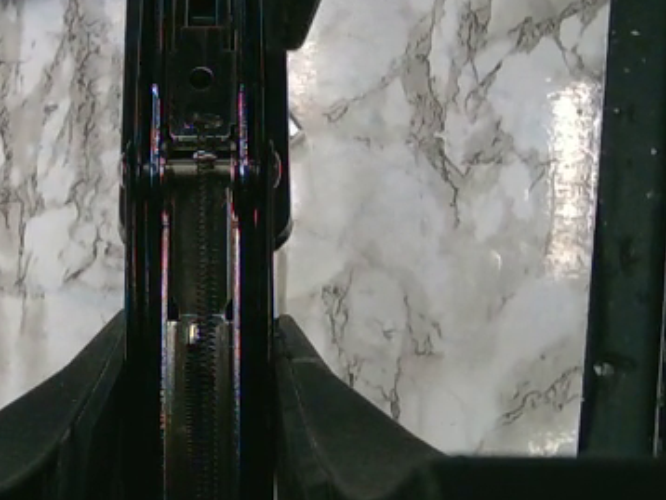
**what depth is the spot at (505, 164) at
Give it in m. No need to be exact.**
0.35 metres

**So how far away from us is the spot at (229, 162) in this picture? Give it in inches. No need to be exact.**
5 inches

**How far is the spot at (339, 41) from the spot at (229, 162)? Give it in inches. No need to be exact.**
11 inches

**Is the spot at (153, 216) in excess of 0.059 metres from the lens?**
yes

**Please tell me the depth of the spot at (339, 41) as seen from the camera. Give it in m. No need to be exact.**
0.37 metres

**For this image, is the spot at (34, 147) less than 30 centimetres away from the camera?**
no

